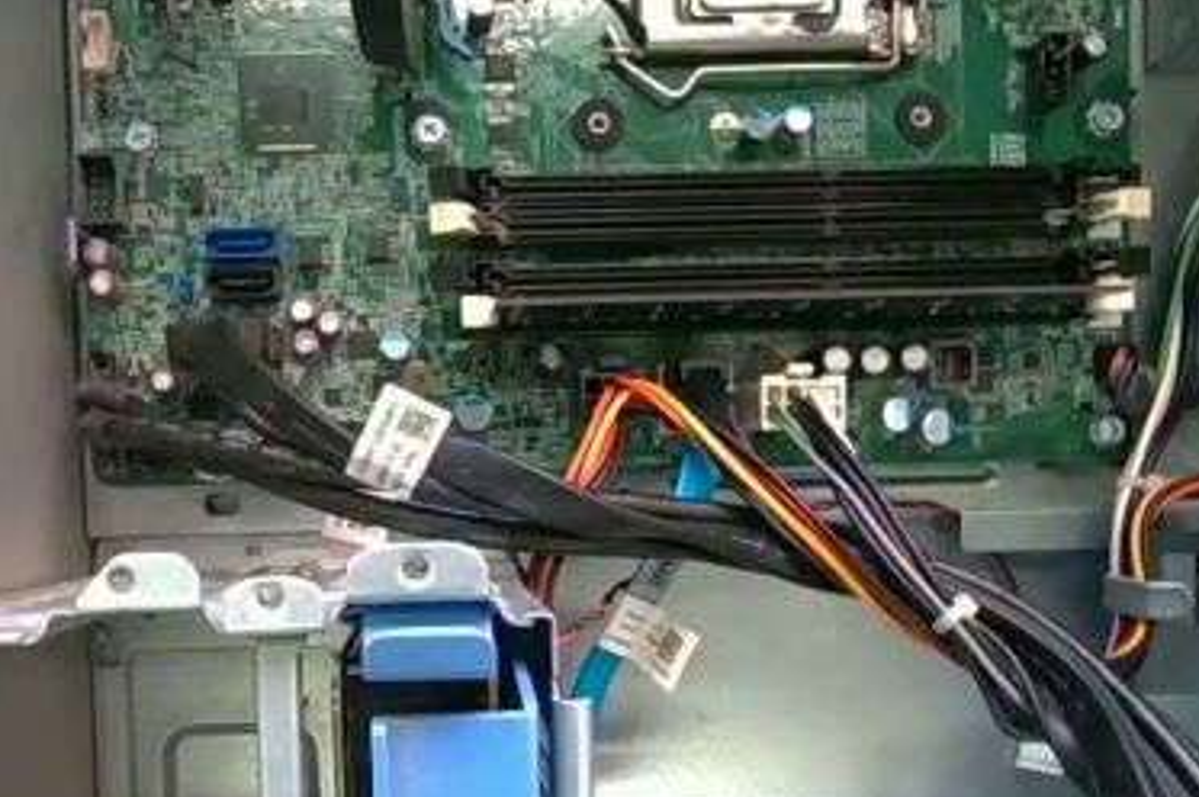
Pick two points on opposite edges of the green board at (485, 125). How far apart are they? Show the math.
Physical size ≈ 24.1 cm
Opposite edges: (78, 125), (1117, 125)
Size in the image = 1117 − 78 = 1039 px
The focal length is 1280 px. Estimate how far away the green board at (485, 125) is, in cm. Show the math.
Distance = focal length × physical size / size in the image = 1280 × 24.1 / 1039 = 29.7 cm
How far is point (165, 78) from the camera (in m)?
0.292
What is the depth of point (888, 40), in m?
0.292
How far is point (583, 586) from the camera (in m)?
0.261
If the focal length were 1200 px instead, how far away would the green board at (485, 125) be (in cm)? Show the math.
Distance = focal length × physical size / size in the image = 1200 × 24.1 / 1039 = 27.8 cm
